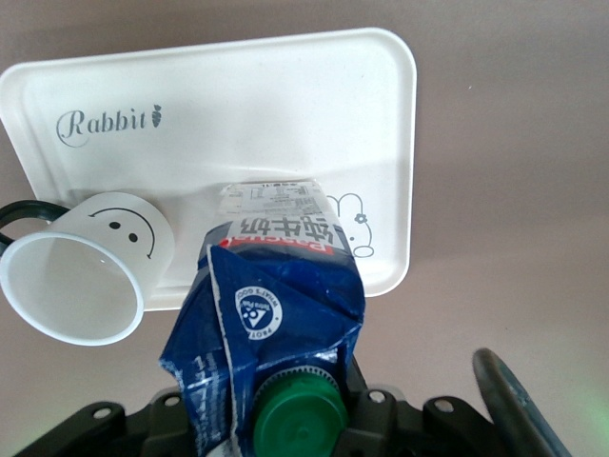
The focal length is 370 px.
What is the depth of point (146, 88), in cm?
27.0
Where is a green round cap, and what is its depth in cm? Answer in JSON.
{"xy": [301, 417], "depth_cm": 10.8}
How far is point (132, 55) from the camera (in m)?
0.261
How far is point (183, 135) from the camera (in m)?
0.285
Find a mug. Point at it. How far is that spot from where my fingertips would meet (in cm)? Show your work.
Where the fingertips would meet: at (282, 364), depth ~ 16.4 cm
Mug: at (87, 276), depth ~ 29.4 cm
Ahead = object depth - fingertip depth = 29.4 - 16.4 = 13.0 cm
Right of the fingertips ~ -16.6 cm
Down from the fingertips ~ -2.2 cm
Total distance = sqrt(ahead**2 + right**2 + down**2) = sqrt(13.0**2 + (-16.6)**2 + (-2.2)**2) = 21.2 cm
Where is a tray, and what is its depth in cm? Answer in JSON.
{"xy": [239, 105], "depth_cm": 27.5}
